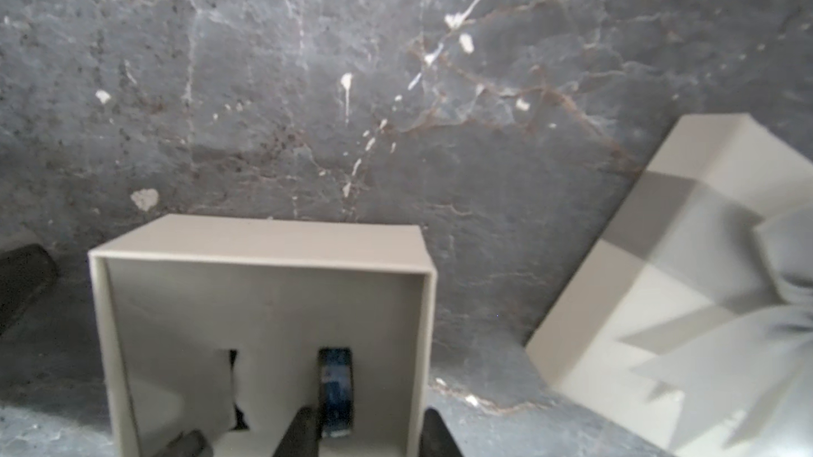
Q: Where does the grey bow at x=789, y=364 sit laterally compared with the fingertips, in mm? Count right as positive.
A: +100
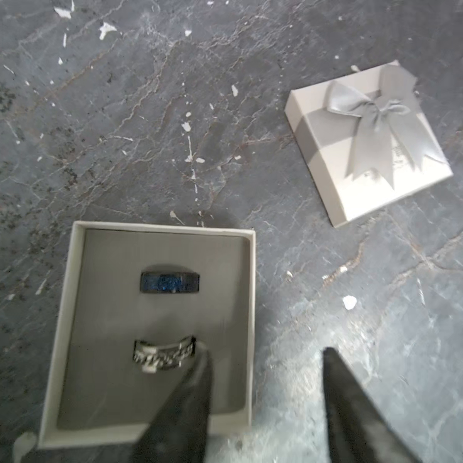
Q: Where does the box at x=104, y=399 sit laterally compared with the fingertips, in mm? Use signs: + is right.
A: -73
